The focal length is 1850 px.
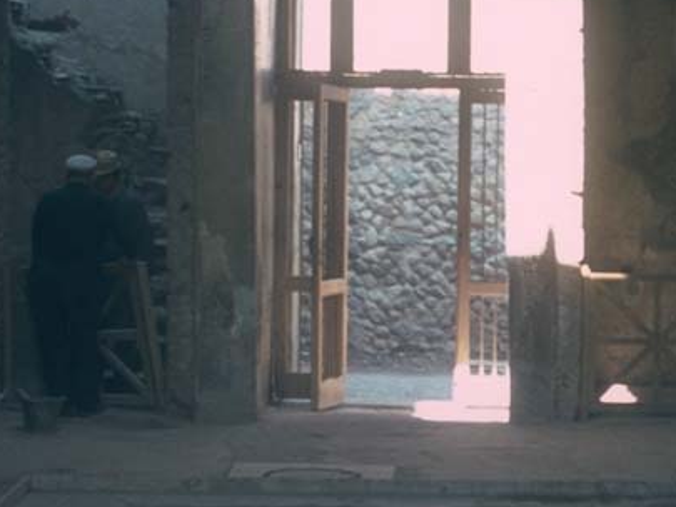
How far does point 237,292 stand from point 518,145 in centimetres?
172

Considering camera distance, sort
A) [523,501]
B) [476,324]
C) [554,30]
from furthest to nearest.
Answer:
[476,324] → [554,30] → [523,501]

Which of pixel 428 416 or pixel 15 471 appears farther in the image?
pixel 428 416

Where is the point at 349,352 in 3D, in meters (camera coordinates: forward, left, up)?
(15.35, -0.10, -0.82)

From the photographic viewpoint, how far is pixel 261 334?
10.3 metres

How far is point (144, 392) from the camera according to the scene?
10548 millimetres

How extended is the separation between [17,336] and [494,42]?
391cm

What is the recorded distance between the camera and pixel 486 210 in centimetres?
1490

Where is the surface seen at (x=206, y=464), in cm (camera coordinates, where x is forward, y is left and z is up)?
(879, 62, -99)

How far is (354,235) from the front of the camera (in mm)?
15435

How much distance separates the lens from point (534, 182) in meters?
10.0

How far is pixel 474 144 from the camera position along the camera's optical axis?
15.9 metres

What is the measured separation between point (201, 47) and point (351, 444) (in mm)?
2327

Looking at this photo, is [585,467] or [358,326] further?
[358,326]

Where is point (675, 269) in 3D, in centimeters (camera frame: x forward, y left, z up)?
(1042, -190, -9)

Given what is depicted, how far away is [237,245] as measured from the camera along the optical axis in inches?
397

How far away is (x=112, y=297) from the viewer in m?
11.1

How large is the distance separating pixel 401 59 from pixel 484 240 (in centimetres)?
188

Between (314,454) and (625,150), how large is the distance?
107 inches

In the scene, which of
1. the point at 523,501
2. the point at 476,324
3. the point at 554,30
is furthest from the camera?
the point at 476,324

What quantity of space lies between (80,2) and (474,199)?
15.0 feet

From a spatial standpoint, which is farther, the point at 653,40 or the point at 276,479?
the point at 653,40

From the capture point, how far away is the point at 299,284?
11.1 meters
